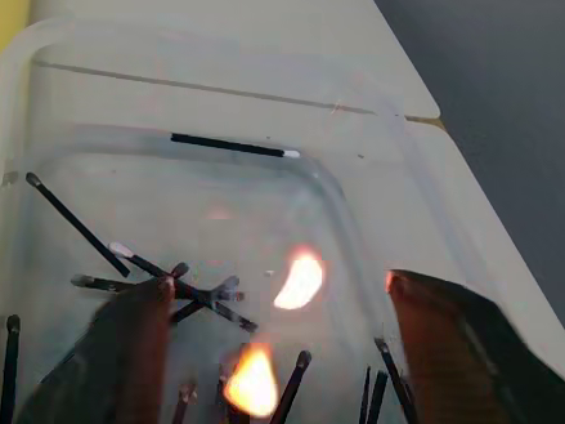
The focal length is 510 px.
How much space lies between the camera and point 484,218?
0.28 metres

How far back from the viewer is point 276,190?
229 millimetres

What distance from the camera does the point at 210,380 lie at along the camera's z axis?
15.8 cm

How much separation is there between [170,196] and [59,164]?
4.4cm

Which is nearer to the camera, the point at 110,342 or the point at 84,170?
the point at 110,342

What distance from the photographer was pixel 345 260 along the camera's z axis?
218 millimetres

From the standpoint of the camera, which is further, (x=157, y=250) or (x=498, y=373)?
(x=157, y=250)

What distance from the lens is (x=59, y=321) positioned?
0.15 metres

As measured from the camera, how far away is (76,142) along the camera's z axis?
19.4 cm

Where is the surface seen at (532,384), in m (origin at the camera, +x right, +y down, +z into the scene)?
(0.033, 0.023, 0.069)

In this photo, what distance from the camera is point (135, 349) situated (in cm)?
7.3

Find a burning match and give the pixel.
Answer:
(251, 384)

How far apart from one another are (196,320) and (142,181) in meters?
0.07

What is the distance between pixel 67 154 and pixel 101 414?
0.491 feet

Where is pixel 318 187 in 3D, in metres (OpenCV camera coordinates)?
(0.016, -0.011, 0.240)

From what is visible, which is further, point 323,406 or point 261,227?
point 261,227

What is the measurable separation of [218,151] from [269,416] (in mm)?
120

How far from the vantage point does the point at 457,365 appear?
7.7cm
